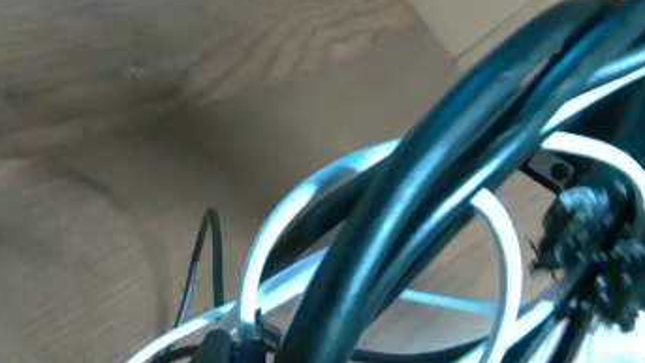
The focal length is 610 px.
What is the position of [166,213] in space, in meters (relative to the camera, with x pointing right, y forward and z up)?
(-0.110, 0.423, -0.022)

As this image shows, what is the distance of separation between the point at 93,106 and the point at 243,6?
24.2cm

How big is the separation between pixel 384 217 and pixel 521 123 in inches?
0.93

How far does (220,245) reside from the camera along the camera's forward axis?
1.444 ft

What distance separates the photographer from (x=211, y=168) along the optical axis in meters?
0.474

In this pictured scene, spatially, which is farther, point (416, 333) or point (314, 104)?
point (314, 104)

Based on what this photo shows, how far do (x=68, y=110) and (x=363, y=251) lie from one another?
38.6 cm

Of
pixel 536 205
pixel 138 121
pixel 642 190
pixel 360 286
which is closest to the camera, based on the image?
pixel 360 286

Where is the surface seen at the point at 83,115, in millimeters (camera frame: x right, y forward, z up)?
(-168, 416, 46)

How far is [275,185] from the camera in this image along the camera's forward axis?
0.513 meters

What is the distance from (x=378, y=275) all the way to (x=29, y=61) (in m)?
0.404

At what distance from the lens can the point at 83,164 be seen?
39.7 centimetres

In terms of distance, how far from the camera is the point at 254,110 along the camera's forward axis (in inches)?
21.46

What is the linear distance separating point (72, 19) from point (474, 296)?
17.88 inches

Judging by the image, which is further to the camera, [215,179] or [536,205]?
[536,205]

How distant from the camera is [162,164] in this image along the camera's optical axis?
444 mm

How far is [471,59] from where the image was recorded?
2.879 ft

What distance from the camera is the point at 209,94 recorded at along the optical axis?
0.514 metres

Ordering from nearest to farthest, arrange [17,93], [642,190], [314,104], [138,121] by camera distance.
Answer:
[642,190] < [17,93] < [138,121] < [314,104]

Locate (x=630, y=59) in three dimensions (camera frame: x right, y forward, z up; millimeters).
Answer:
(44, 91, 18)

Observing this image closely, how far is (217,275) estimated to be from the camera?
0.424 meters
